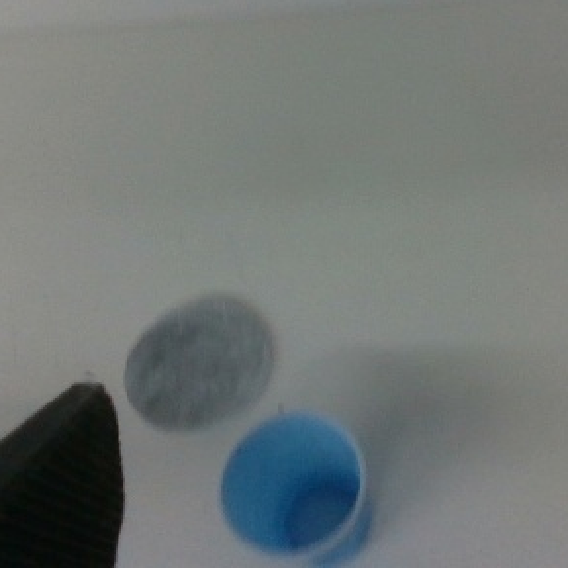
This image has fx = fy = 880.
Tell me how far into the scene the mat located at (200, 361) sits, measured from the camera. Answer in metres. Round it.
The camera is 0.54 metres from the mat located at (200, 361).
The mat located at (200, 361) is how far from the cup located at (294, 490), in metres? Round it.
Close to 0.11 metres.
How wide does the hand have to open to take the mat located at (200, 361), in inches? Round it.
That'd be about 4 inches.
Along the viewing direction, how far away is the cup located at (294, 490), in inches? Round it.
18 inches from the camera.
